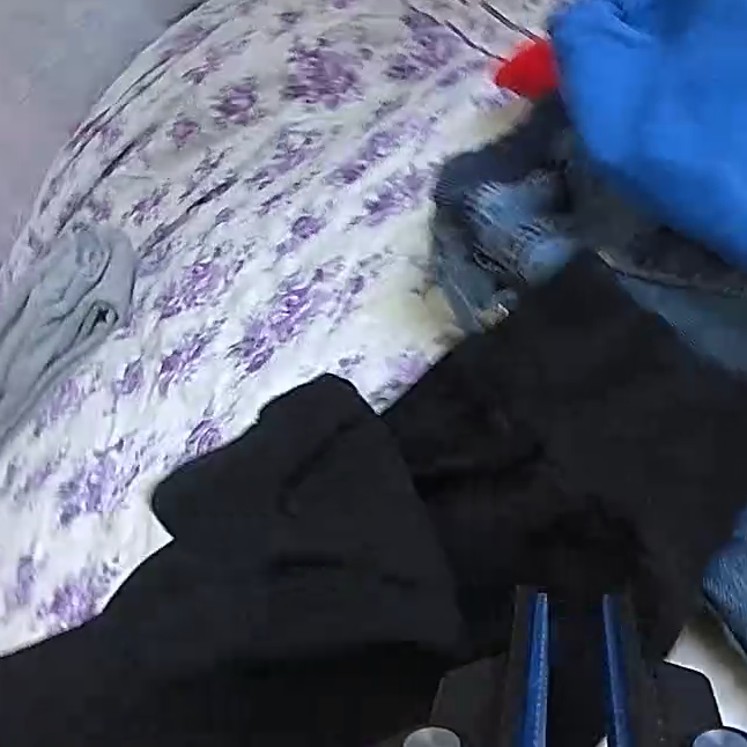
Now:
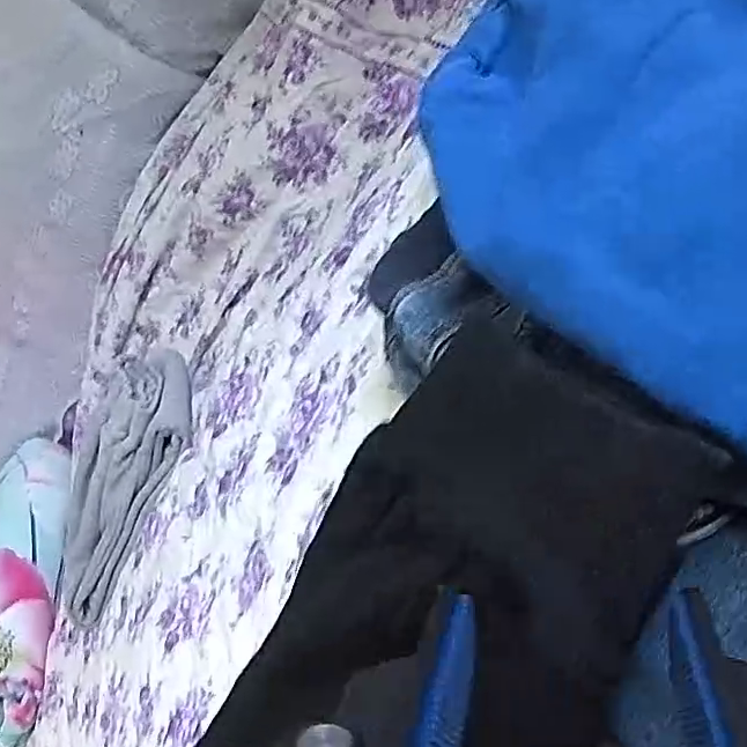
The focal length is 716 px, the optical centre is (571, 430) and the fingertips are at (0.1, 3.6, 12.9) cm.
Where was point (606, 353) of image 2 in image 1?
out of view
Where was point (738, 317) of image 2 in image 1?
out of view
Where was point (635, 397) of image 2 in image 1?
out of view
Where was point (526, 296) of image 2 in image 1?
[670, 204]
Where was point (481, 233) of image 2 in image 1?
[626, 144]
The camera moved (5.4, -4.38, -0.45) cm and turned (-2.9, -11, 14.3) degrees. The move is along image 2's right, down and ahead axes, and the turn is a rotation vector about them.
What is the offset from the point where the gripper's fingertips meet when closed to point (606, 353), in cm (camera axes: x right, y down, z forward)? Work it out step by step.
Same point in image 1: out of view, so can't triangulate
Estimated depth ≈ 15.4 cm
Right of the camera = (x - centre x) × depth / focal length = (606 - 571) × 15.4 / 716 = 0.8 cm
Down from the camera = (y - centre y) × depth / focal length = (353 - 430) × 15.4 / 716 = -1.7 cm
From the fingertips = (right, down, depth) - fingertips = (0.8, -1.7, 15.4) - (0.1, 3.6, 12.9) = (0.7, -5.3, 2.5) cm
Would closing now pinch that exact spot? no
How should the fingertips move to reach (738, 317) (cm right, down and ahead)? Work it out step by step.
Same point in image 1: out of view, so can't triangulate
Estimated depth ≈ 13.5 cm
Right of the camera = (x - centre x) × depth / focal length = (738 - 571) × 13.5 / 716 = 3.1 cm
Down from the camera = (y - centre y) × depth / focal length = (317 - 430) × 13.5 / 716 = -2.1 cm
From the fingertips = (right, down, depth) - fingertips = (3.1, -2.1, 13.5) - (0.1, 3.6, 12.9) = (3.0, -5.7, 0.6) cm
Would closing now pinch that exact spot? no
